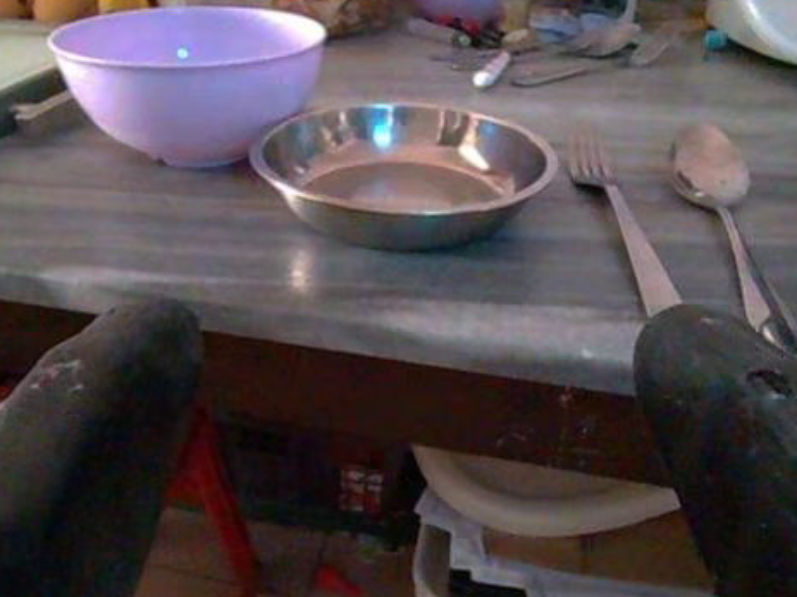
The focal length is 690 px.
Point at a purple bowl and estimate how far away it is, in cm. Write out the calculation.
Pixel: (188, 81)
Edges: (69, 86), (314, 86)
Size in the image = 314 - 69 = 245 px
True size ≈ 12.2 cm
Depth = focal length * true size / size in the image = 690 * 12.2 / 245 = 34.4 cm
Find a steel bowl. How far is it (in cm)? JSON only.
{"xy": [388, 176], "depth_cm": 35.7}
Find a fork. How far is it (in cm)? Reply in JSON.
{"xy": [589, 171], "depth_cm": 37.6}
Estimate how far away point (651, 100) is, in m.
0.510
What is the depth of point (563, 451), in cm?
27.6
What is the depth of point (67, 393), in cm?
7.1
